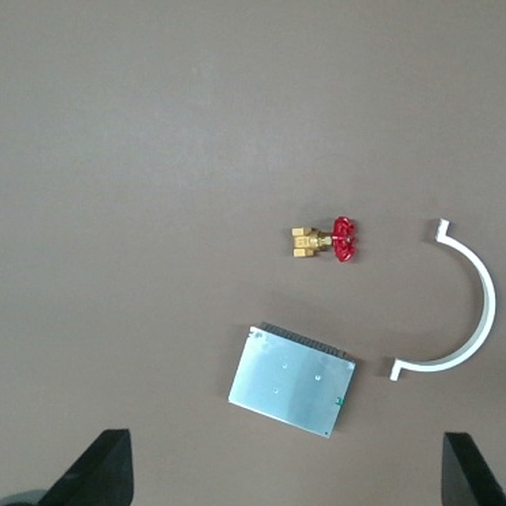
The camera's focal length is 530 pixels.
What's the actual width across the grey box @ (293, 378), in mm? Just about 131 millimetres.
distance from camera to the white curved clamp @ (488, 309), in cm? Somewhere near 60.2 centimetres.
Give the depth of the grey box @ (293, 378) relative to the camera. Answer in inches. Somewhere near 24.4 inches.
